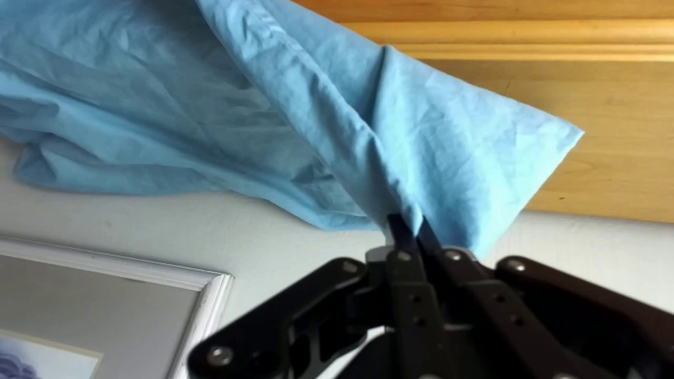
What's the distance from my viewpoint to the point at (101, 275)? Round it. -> 0.51 m.
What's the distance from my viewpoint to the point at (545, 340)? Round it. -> 0.08 m.
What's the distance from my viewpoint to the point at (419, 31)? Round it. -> 0.28 m.
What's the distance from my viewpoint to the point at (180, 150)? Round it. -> 0.43 m.
